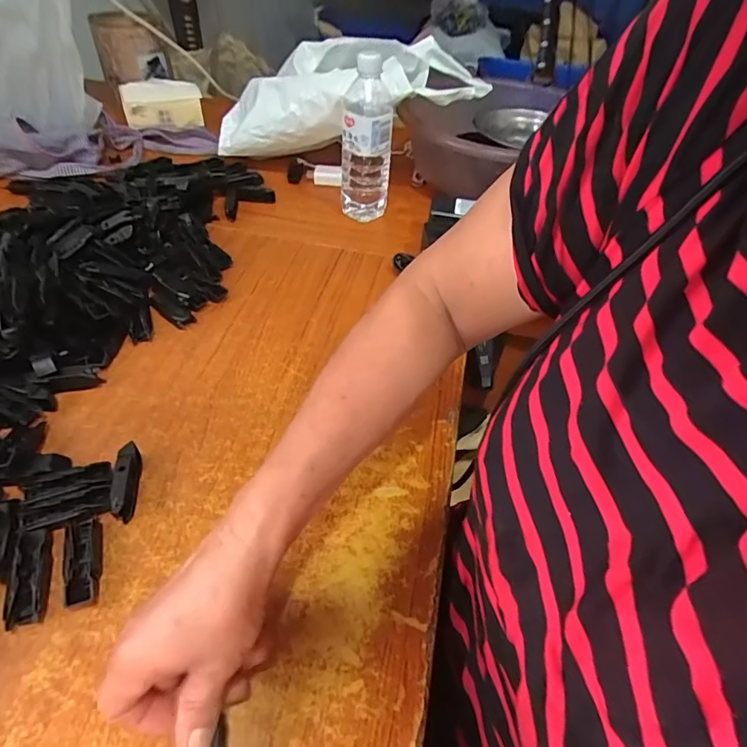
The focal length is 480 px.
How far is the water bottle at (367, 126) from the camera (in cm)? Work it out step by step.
Endpoints: (370, 51), (363, 223)
Real span ~ 24.4 cm
Span in the image = sqrt((370 - 363)**2 + (223 - 51)**2) = 172 px
Distance from the camera = focal length * real span / span in the image = 480 * 24.4 / 172 = 68.1 cm
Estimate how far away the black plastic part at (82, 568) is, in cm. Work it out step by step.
Endpoints: (83, 520), (83, 606)
Real span ~ 6.3 cm
Span in the image = 606 - 520 = 86 px
Distance from the camera = focal length * real span / span in the image = 480 * 6.3 / 86 = 35.2 cm
